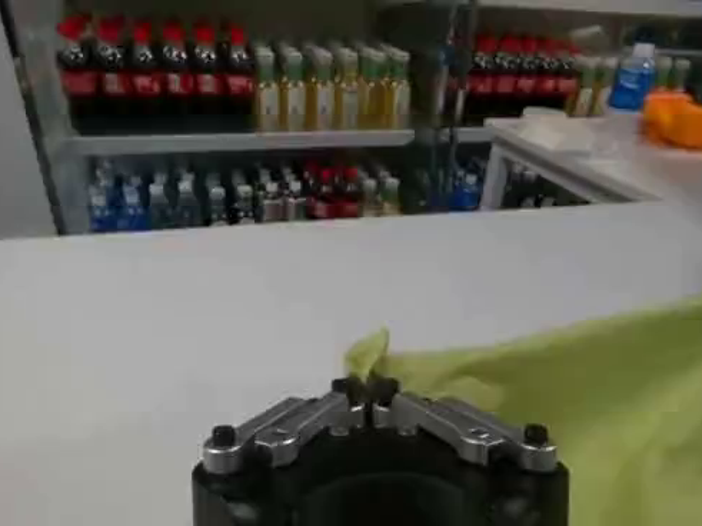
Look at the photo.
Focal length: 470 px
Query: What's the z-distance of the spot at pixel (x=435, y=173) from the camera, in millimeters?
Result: 1308 millimeters
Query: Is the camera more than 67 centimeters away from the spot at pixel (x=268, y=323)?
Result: no
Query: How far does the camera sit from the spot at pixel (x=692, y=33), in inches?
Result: 62.4 inches
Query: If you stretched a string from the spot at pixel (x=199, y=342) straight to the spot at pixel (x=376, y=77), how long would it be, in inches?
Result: 42.1 inches
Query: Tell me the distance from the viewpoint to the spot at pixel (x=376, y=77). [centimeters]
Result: 126.4 centimeters
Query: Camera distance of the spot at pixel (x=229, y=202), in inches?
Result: 51.7 inches
